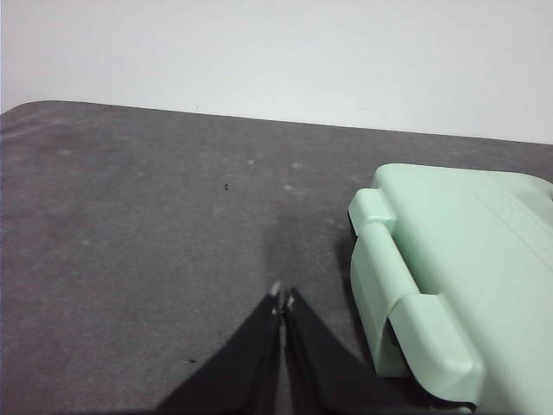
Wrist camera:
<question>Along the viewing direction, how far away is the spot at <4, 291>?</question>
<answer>Looking through the camera, the spot at <4, 291> is about 28cm away.</answer>
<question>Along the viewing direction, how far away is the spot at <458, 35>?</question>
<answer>Looking through the camera, the spot at <458, 35> is about 66cm away.</answer>
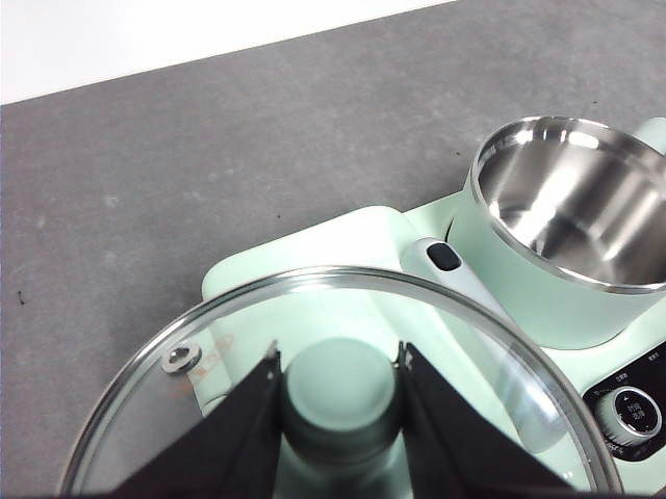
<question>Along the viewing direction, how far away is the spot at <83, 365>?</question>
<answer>Looking through the camera, the spot at <83, 365> is about 37cm away.</answer>
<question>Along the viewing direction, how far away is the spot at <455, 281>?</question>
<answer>Looking through the camera, the spot at <455, 281> is about 29cm away.</answer>
